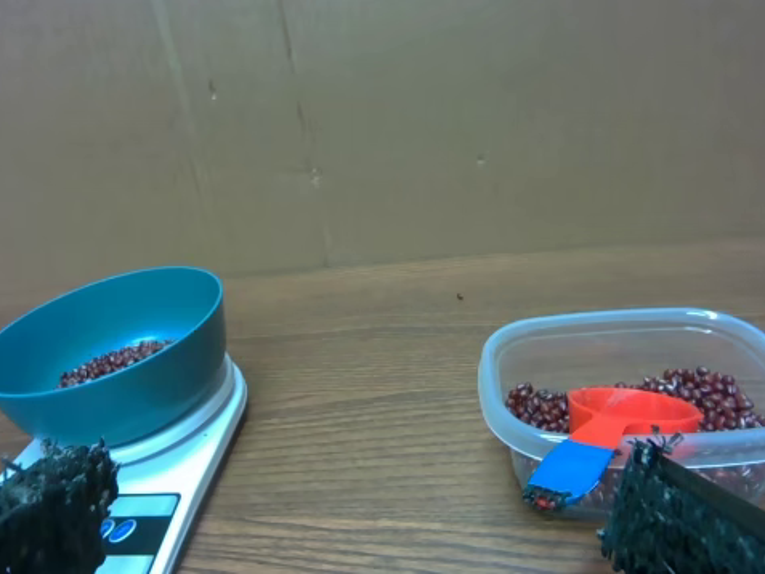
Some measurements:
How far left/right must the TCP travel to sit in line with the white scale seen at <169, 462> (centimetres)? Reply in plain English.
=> It comes to 13.3 cm to the left.
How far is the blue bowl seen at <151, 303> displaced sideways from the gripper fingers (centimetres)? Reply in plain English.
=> 18.8 cm to the left or so.
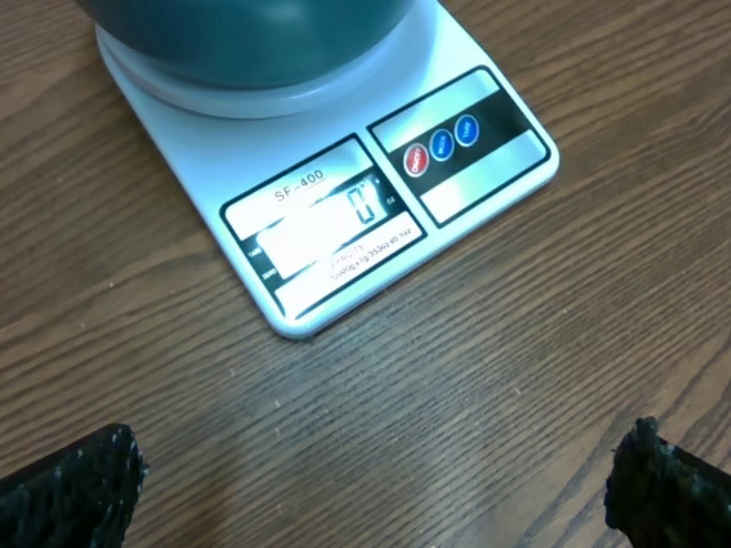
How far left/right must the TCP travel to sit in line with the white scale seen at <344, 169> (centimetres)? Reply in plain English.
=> It comes to 1.7 cm to the left.
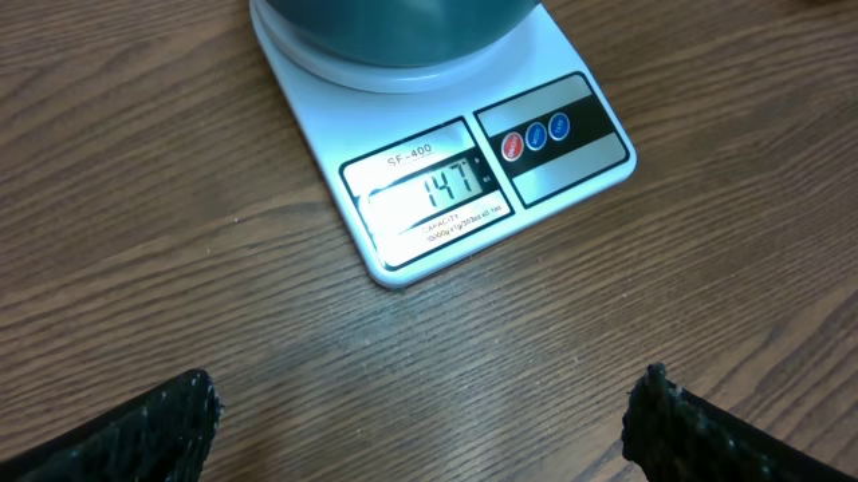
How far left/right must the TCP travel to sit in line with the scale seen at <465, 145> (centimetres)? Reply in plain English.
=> It comes to 1.8 cm to the right.
